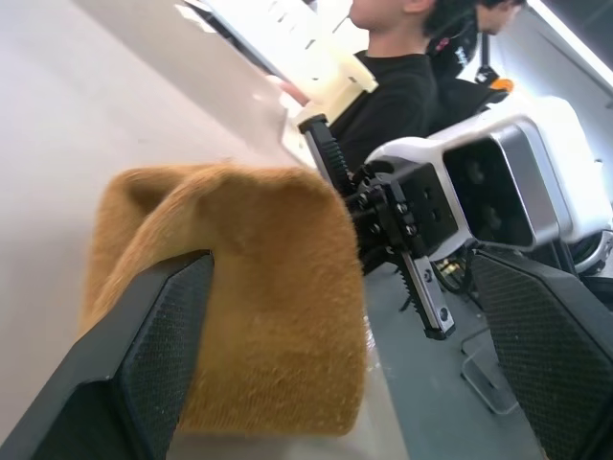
Straight-line distance, pixel (x=475, y=172) to the sock seen at (x=259, y=326)? Reply in plain English.
The distance separating pixel (x=475, y=172) and the sock seen at (x=259, y=326) is roughly 9.3 cm.
How far from the camera would you say pixel (x=192, y=255) is? Reply in plain English.
The distance from the camera to pixel (x=192, y=255) is 9.1 cm.
The person seen at (x=402, y=86): less than 200 cm from camera? Answer yes or no.
yes
Estimate, in the real 3D scene, the distance from pixel (x=396, y=439) to the person seen at (x=402, y=86). Reply in plain English.
The distance from pixel (x=396, y=439) to the person seen at (x=402, y=86) is 83.3 cm.
Tell me the distance from the viewpoint to pixel (x=188, y=189). Reply in plain English.
The distance from the camera to pixel (x=188, y=189) comes out to 9.0 cm.
Is pixel (x=475, y=172) nearer to the camera than the sock seen at (x=259, y=326), or the other way round? Reply in plain English.
Of the sock seen at (x=259, y=326) and pixel (x=475, y=172), the camera is closer to the sock seen at (x=259, y=326).
